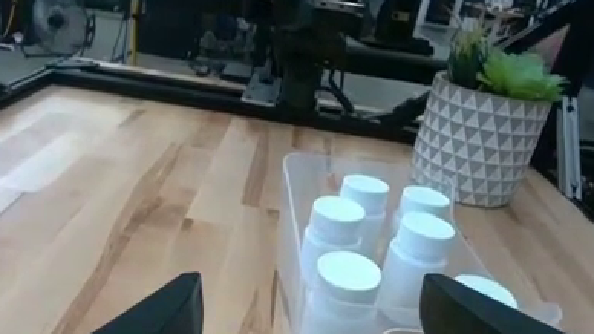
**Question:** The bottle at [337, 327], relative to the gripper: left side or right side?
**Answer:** Right, I think.

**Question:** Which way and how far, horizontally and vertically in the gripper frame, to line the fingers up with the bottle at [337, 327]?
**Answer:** Go 2.6 cm to the right and 9.3 cm down.

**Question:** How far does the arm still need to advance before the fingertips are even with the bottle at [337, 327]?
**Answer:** 12.9 cm.

